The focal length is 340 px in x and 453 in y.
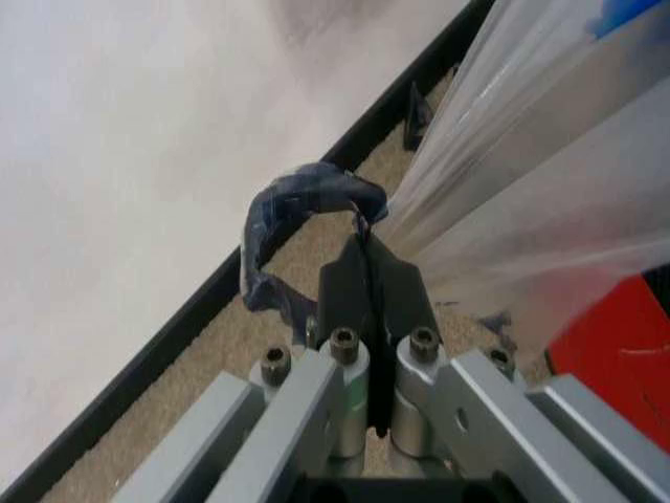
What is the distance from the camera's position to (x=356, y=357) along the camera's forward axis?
8.8cm

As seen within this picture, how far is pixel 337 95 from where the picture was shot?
41.8 centimetres

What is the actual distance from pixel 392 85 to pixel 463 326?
253mm

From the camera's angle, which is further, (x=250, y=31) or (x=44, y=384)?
(x=44, y=384)

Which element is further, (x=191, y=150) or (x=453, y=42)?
(x=453, y=42)

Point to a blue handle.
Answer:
(288, 215)

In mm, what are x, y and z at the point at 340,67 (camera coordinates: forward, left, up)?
(400, -10, 166)

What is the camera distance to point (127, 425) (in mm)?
485

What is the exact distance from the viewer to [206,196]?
0.39 m

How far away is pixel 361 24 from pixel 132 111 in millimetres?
250

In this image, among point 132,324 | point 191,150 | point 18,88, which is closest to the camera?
point 18,88

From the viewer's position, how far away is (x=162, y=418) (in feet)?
1.54

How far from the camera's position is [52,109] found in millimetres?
278

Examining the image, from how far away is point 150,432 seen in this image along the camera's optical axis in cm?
46.9

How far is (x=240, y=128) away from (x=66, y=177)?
0.17 metres

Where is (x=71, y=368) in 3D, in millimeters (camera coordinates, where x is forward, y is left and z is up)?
(416, 322, -105)

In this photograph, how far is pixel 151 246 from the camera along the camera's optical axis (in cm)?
38.9

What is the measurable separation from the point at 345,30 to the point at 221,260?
26.5 cm
